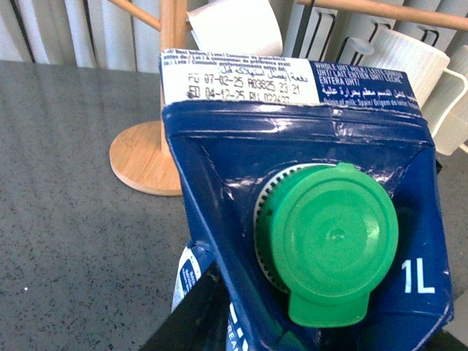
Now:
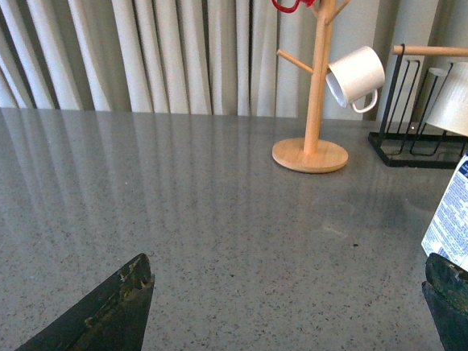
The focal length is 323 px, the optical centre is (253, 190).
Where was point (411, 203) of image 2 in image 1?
hidden
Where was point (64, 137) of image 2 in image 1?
out of view
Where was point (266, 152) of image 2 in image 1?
[104, 148]
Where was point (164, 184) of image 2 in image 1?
out of view
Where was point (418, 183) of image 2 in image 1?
hidden
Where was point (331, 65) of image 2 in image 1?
[191, 16]
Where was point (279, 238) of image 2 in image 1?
out of view
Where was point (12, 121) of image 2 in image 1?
out of view
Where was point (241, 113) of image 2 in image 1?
[82, 63]
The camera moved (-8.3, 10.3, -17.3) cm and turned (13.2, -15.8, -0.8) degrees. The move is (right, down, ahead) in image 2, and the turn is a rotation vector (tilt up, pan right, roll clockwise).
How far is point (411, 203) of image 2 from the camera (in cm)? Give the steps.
Same point in image 1: hidden, so can't triangulate
Depth ≈ 42.3 cm
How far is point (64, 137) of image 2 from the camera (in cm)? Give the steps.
Same point in image 1: out of view, so can't triangulate
Depth ≈ 58.3 cm
